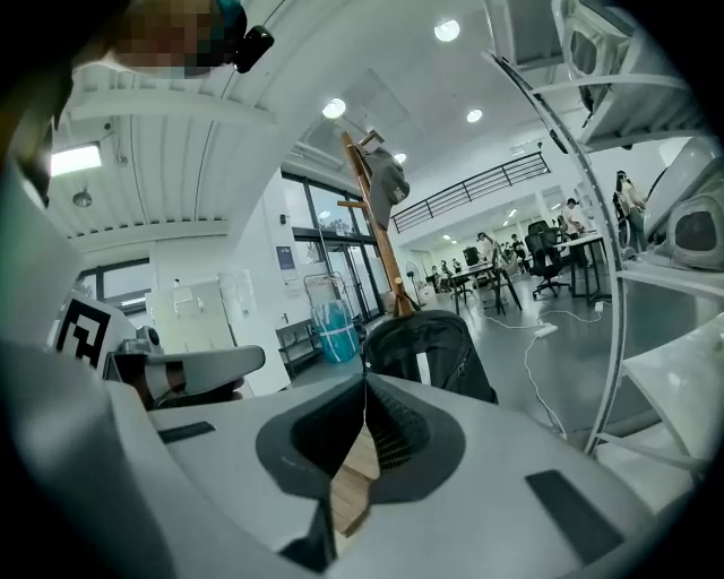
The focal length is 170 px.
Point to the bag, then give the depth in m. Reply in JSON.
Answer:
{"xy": [436, 346], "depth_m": 0.341}

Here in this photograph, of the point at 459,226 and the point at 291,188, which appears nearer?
the point at 291,188

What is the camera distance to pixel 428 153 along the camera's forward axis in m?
4.472

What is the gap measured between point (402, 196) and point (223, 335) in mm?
2309

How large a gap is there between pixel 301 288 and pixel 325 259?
3.760ft

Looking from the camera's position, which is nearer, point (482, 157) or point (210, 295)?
point (210, 295)

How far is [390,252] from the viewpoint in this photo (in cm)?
45.2

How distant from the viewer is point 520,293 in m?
2.482

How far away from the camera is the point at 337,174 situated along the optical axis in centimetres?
460.1

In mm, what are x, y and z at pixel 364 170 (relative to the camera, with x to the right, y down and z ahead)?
(1, -359, 446)

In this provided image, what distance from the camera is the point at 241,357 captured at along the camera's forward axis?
4.77 inches

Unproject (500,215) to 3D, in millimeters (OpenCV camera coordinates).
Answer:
(4346, -2421, 4367)

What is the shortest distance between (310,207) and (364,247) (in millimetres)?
2078

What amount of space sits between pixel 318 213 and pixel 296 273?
78.85 inches

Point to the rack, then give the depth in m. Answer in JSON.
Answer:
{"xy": [378, 231], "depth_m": 0.455}

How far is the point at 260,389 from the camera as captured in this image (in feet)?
5.946

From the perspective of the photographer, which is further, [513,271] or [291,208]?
[291,208]

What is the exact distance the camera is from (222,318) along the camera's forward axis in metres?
1.707

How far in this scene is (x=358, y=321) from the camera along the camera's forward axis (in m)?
3.275
